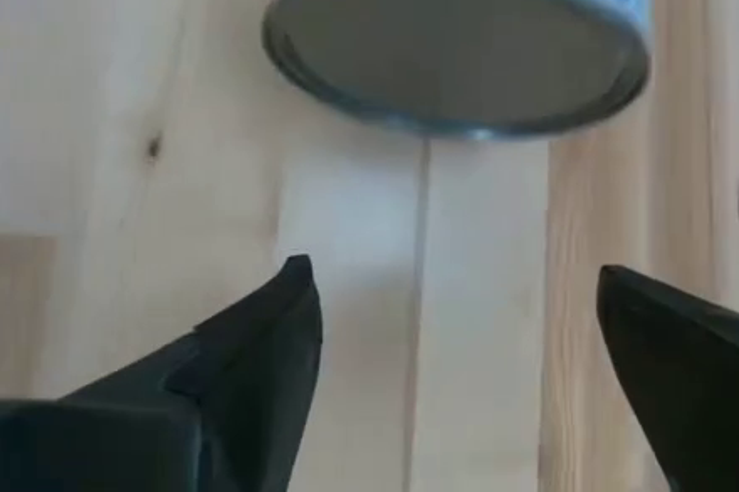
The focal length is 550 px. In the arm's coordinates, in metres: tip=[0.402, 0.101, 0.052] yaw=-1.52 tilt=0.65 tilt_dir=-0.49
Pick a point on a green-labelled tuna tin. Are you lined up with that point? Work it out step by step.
Green-labelled tuna tin: pixel (455, 20)
Where the gripper would land if lowered vertically: (392, 290)
Error right in the image ≈ -0.010 m, ignoring height (the point only appears right of the landing spot because of the viewpoint)
Error up in the image ≈ 0.050 m
Image right, in the arm's axes = (cos(yaw), sin(yaw)) = (cos(-1.52), sin(-1.52)) = (0.051, -0.999)
Image up, in the arm's axes = (-sin(yaw), cos(yaw)) = (0.999, 0.051)
Move = error right × image right + error up × image up = -0.010 × (0.051, -0.999) + 0.050 × (0.999, 0.051) = (0.049, 0.013) m
New position = tip + move = (0.402, 0.101) + (0.049, 0.013) = (0.451, 0.114) m
Distance to move = √(0.049² + 0.013²) = 0.051 m
Lined up (within 0.02 m)? 0.051 ≥ 0.02, so no
